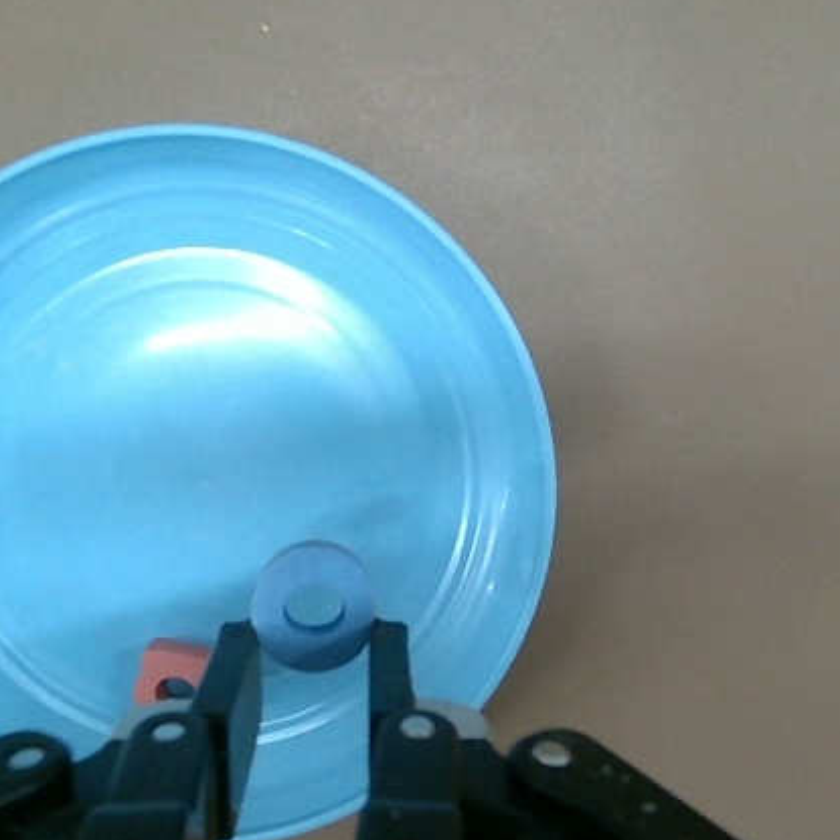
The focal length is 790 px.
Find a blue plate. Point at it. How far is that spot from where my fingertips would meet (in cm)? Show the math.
Where the fingertips would meet: at (311, 667), depth ≈ 16.4 cm
Blue plate: at (177, 353), depth ≈ 22.6 cm
Ahead = object depth − fingertip depth = 22.6 − 16.4 = 6.2 cm
Right of the fingertips ≈ -4.3 cm
Down from the fingertips ≈ -6.7 cm
Total distance = √(ahead² + right² + down²) = √(6.2² + (-4.3)² + (-6.7)²) = 10.1 cm
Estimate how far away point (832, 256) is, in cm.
23.6
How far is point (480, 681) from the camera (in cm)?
22.0
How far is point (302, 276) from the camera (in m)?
0.225
